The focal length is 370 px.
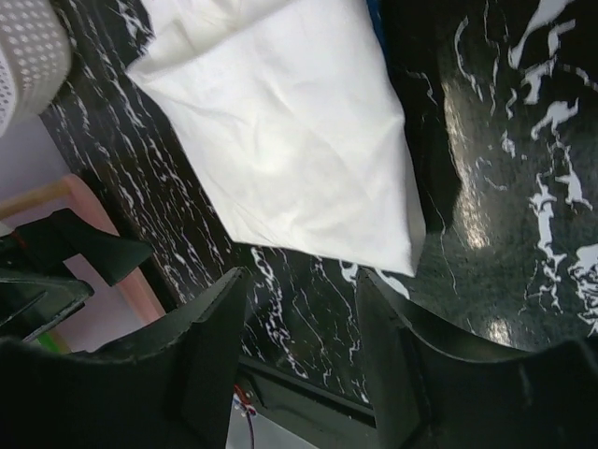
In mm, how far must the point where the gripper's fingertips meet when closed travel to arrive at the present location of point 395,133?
105

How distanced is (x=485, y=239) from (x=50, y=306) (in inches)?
13.04

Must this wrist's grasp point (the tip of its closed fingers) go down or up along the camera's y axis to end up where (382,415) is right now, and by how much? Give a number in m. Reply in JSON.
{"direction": "down", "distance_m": 0.032}

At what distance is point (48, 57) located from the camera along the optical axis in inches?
17.95

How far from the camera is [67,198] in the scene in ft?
2.350

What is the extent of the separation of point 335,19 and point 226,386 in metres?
0.184

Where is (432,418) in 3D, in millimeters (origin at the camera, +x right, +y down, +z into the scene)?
(22, 33, 63)

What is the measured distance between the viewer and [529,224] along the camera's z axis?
20.8cm

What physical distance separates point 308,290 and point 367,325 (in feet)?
0.883

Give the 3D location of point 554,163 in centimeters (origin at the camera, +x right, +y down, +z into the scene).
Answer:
(12.9, -3.3, 18.6)

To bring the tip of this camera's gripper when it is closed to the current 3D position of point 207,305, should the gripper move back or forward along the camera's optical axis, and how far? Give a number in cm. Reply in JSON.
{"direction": "back", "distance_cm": 4.8}

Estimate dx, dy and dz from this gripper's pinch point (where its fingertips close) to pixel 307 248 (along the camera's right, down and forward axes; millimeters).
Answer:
(6, -3, 152)

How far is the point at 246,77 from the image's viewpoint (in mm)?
245

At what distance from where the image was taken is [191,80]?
266 millimetres

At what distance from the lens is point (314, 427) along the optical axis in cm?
54.8

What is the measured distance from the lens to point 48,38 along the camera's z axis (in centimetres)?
44.8

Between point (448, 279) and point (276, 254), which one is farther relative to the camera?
point (276, 254)

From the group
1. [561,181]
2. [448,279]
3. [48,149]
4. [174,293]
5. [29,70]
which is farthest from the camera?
[48,149]

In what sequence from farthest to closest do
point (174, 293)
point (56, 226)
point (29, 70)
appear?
point (174, 293)
point (29, 70)
point (56, 226)

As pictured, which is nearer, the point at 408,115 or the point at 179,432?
the point at 179,432

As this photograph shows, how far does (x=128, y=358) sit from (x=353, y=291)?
0.296m

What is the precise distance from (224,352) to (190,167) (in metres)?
0.353

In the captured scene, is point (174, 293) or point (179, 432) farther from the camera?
point (174, 293)

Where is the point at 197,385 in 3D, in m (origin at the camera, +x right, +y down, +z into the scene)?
(-0.024, 0.036, 0.082)

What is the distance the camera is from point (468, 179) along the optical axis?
219mm

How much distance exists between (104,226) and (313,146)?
0.579 metres

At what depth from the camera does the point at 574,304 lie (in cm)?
21.4
